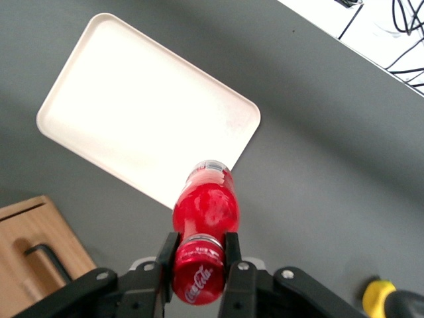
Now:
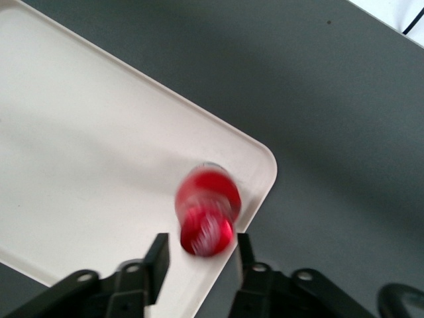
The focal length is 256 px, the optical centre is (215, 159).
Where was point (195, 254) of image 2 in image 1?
moved
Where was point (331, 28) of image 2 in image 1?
[294, 34]
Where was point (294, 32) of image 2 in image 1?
[272, 37]
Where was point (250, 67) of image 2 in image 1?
[245, 57]
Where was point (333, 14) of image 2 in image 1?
[296, 26]
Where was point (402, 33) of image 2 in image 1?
[338, 39]
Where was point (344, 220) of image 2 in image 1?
[300, 150]
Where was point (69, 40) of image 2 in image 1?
[141, 39]
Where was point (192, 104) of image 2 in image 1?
[211, 78]
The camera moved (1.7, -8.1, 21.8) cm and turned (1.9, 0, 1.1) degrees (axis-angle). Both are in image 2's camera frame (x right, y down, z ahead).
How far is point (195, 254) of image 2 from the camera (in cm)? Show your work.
Match in image 1: it moved, so can't triangulate
Depth ≈ 13.4 cm
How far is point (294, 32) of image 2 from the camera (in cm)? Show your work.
Match in image 1: (272, 37)
Lens distortion: small
Corrected for the turn = (272, 37) rotated by (-1.9, 0, -1.1) degrees = (269, 46)
Disparity in x = 269 − 294 = -25 px
Pixels from centre = 269 − 215 = 54 px
Depth = (focal length × move right − pixels from centre × move ahead) ÷ disparity = (256 × 1.7 − 54 × 21.8) ÷ (-25) = (435.2 − 1177.2) ÷ (-25) = -742 ÷ (-25) = 29.7 cm
